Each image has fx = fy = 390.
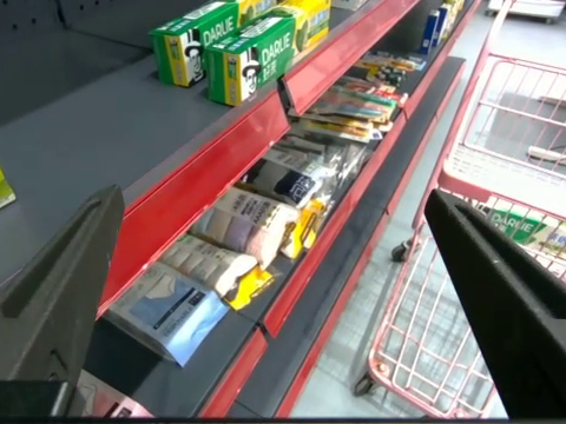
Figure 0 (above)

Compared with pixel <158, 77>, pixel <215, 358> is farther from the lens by 24 cm.
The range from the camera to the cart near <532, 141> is 208 cm.
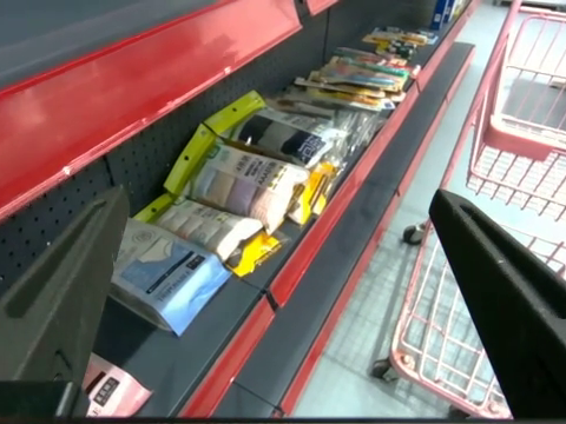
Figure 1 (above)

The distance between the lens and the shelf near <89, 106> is 16 cm.
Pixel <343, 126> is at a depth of 84 cm.
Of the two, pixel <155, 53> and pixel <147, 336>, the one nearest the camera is pixel <155, 53>.
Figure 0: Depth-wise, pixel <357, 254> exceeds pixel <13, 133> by 99 cm.
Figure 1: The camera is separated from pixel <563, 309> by 9 cm.
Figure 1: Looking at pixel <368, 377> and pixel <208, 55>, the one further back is pixel <368, 377>.
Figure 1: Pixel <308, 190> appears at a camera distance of 69 cm.
